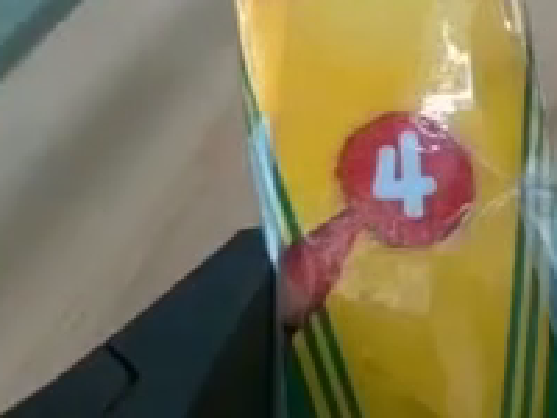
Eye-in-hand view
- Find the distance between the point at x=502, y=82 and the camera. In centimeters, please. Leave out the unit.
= 9.7
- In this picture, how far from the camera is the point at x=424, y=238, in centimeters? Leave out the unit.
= 9.2
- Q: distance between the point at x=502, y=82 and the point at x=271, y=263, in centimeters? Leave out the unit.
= 3.2
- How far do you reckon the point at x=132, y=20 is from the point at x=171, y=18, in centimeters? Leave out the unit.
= 1.8
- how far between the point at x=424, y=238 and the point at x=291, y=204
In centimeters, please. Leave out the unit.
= 1.4
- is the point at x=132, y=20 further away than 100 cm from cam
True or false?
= false
